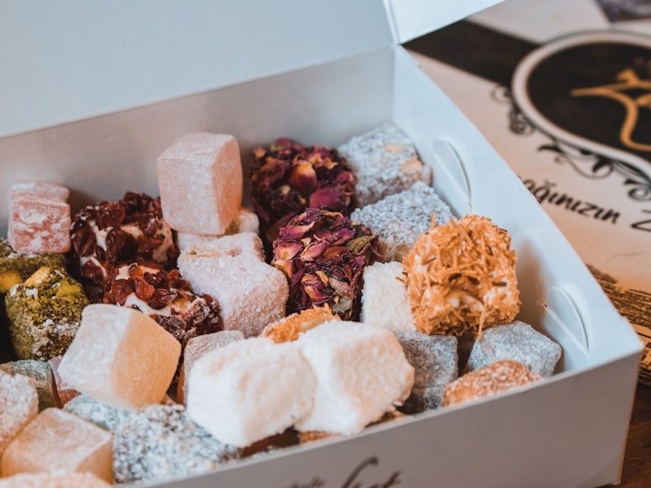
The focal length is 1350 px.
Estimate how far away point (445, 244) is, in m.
0.343
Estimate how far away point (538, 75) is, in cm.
48.7
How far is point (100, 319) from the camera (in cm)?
33.8
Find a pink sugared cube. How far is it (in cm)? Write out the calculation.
Position in the image: (120, 357)
Endpoints: (68, 349), (176, 366)
Size in pixels = sqrt((176 - 68)^2 + (366 - 349)^2) = 109 px
Physical size ≈ 2.7 cm
Depth = focal length * physical size / size in pixels = 1350 * 2.7 / 109 = 33.4 cm
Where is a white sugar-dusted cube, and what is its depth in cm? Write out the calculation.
Position in the image: (250, 390)
Endpoints: (186, 404), (314, 377)
Size in pixels = sqrt((314 - 186)^2 + (404 - 377)^2) = 131 px
Physical size ≈ 3.1 cm
Depth = focal length * physical size / size in pixels = 1350 * 3.1 / 131 = 31.9 cm
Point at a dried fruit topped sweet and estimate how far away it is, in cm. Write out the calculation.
Position in the image: (324, 261)
Endpoints: (310, 208), (340, 317)
Size in pixels = sqrt((340 - 310)^2 + (317 - 208)^2) = 113 px
Physical size ≈ 3.1 cm
Depth = focal length * physical size / size in pixels = 1350 * 3.1 / 113 = 37.0 cm
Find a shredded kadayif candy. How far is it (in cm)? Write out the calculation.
Position in the image: (462, 277)
Endpoints: (431, 333), (492, 223)
Size in pixels = sqrt((492 - 431)^2 + (333 - 223)^2) = 126 px
Physical size ≈ 3.2 cm
Depth = focal length * physical size / size in pixels = 1350 * 3.2 / 126 = 34.3 cm
